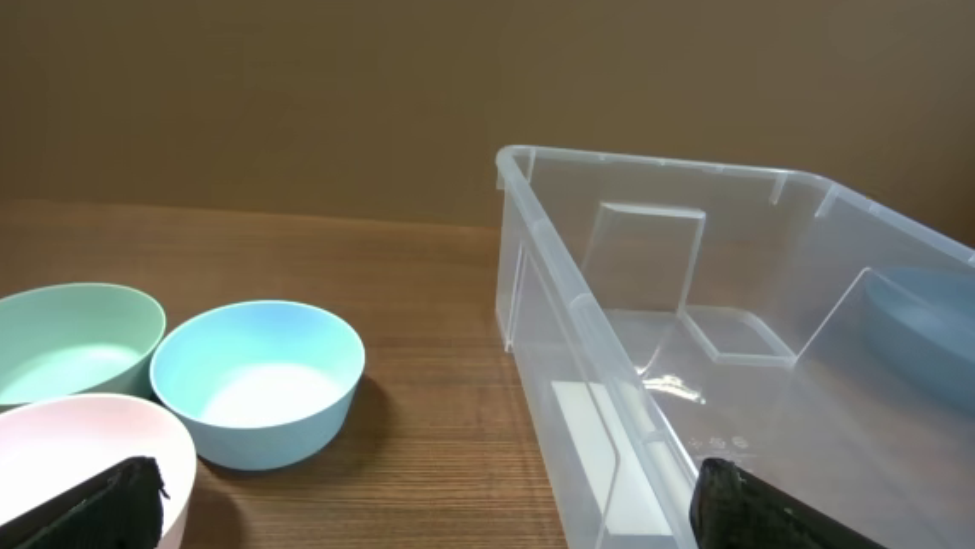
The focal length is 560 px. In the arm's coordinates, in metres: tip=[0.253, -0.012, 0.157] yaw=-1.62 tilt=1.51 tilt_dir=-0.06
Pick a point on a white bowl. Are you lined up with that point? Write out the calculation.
White bowl: at (33, 450)
Spot straight below the gripper: below the image
Offset right in the image ~ -0.183 m
Offset up in the image ~ 0.130 m
Image right, in the arm's axes = (cos(yaw), sin(yaw)) = (cos(-1.62), sin(-1.62)) = (-0.049, -0.999)
Image up, in the arm's axes = (-sin(yaw), cos(yaw)) = (0.999, -0.049)
Move = offset right * image right + offset up * image up = -0.183 * (-0.049, -0.999) + 0.130 * (0.999, -0.049) = (0.139, 0.176) m
Goal = tip + move = (0.253, -0.012) + (0.139, 0.176) = (0.392, 0.164) m
Distance to move = sqrt(0.139**2 + 0.176**2) = 0.224 m
Lined up (within 0.02 m)? 0.224 >= 0.02, so no
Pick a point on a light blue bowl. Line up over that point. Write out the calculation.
Light blue bowl: at (256, 365)
Spot straight below the gripper: below the image
Offset right in the image ~ -0.102 m
Offset up in the image ~ 0.234 m
Image right, in the arm's axes = (cos(yaw), sin(yaw)) = (cos(-1.62), sin(-1.62)) = (-0.049, -0.999)
Image up, in the arm's axes = (-sin(yaw), cos(yaw)) = (0.999, -0.049)
Move = offset right * image right + offset up * image up = -0.102 * (-0.049, -0.999) + 0.234 * (0.999, -0.049) = (0.239, 0.090) m
Goal = tip + move = (0.253, -0.012) + (0.239, 0.090) = (0.492, 0.078) m
Distance to move = sqrt(0.239**2 + 0.090**2) = 0.255 m
Lined up before moving (within 0.02 m)? 0.255 >= 0.02, so no
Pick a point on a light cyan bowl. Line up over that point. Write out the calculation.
Light cyan bowl: at (60, 341)
Spot straight below the gripper: below the image
Offset right in the image ~ -0.235 m
Offset up in the image ~ 0.239 m
Image right, in the arm's axes = (cos(yaw), sin(yaw)) = (cos(-1.62), sin(-1.62)) = (-0.049, -0.999)
Image up, in the arm's axes = (-sin(yaw), cos(yaw)) = (0.999, -0.049)
Move = offset right * image right + offset up * image up = -0.235 * (-0.049, -0.999) + 0.239 * (0.999, -0.049) = (0.250, 0.223) m
Goal = tip + move = (0.253, -0.012) + (0.250, 0.223) = (0.503, 0.211) m
Distance to move = sqrt(0.250**2 + 0.223**2) = 0.335 m
Lined up before moving (within 0.02 m)? 0.335 >= 0.02, so no
